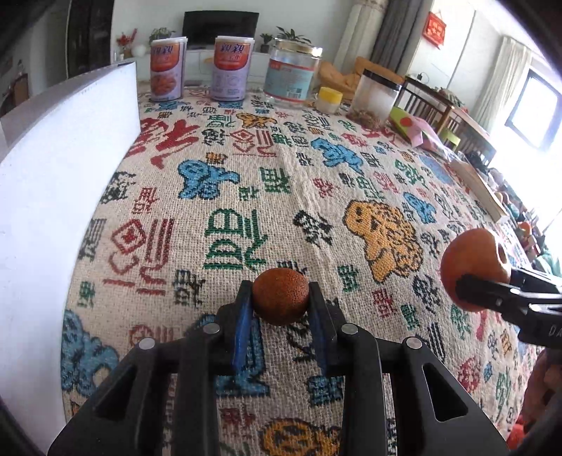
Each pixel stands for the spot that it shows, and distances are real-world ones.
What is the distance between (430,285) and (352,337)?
150 millimetres

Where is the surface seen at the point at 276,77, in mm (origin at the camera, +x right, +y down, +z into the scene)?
(-3, -263, 299)

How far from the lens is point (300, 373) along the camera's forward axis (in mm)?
106

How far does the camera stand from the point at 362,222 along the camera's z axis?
193mm

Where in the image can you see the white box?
(53,210)

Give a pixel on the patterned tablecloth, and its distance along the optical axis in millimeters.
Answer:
(246, 196), 184 millimeters

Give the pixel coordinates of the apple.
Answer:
(471, 260)

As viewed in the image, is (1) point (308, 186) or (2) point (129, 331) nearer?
(2) point (129, 331)

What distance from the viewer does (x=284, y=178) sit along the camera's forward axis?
208mm

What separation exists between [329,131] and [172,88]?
28.1cm

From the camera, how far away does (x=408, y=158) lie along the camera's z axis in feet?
1.114

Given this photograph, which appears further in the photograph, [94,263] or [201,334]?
[94,263]

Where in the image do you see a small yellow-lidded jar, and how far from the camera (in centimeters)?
(328,100), 35.2 centimeters

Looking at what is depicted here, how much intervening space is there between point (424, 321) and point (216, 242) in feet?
0.585

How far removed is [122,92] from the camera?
0.465 ft

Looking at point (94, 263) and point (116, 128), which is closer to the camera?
point (94, 263)

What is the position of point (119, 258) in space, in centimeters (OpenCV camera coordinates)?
(-11.2, 1.8, 12.2)

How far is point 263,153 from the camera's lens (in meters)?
0.230

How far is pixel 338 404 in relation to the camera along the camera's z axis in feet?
0.311

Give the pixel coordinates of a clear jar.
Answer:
(292, 74)

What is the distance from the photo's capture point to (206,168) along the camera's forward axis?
0.196 m

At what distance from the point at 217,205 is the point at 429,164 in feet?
1.401
